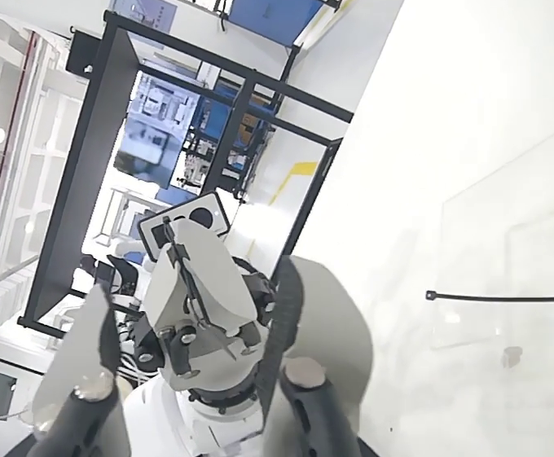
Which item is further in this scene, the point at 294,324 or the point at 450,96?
the point at 450,96

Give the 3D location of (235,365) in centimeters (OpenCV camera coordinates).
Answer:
(-2.5, 8.2, 23.4)

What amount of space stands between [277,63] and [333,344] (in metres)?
3.606

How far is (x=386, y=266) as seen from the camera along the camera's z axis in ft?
1.213

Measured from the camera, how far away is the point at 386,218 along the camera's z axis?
1.320 ft

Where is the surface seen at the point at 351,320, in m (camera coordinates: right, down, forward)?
(0.017, 0.022, 0.098)

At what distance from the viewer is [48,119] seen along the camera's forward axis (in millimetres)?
4234

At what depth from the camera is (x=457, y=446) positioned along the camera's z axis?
0.225 meters

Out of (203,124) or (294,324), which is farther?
(203,124)

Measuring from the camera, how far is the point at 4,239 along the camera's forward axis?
3941mm

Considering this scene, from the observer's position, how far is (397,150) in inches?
16.92

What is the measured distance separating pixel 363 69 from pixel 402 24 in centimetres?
173.7

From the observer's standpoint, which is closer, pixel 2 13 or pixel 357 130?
pixel 357 130

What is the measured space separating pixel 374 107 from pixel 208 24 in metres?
3.089

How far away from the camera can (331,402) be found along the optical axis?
0.080m

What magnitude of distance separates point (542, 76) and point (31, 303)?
3.266ft

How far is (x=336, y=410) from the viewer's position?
0.079 m
